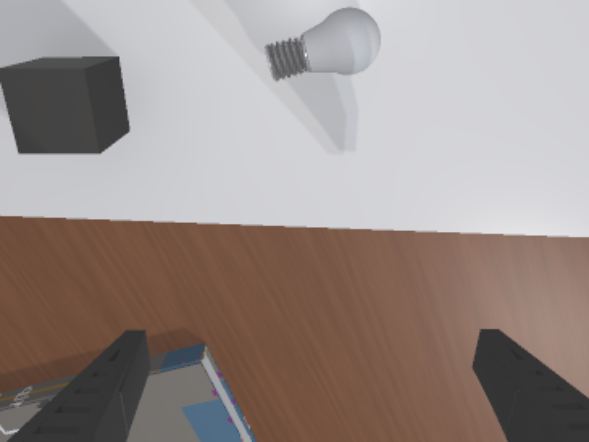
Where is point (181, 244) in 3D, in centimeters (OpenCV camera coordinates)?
(-4.4, 0.9, 18.4)

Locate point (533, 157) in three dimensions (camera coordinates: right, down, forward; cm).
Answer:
(8.3, -2.2, 16.2)

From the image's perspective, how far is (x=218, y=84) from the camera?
155 mm

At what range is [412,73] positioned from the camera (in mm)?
150

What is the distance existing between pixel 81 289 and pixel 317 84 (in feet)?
0.424

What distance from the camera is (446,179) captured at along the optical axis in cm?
16.7

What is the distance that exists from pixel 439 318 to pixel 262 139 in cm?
10.4

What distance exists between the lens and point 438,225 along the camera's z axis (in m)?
0.175

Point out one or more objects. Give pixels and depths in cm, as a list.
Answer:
- bulb (328, 47): 13.2 cm
- block (65, 104): 13.4 cm

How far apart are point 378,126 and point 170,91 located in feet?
0.237

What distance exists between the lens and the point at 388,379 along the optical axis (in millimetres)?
211

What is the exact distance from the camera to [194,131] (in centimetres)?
16.2

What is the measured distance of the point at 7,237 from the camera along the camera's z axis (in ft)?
0.611

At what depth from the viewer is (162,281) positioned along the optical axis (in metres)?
0.192
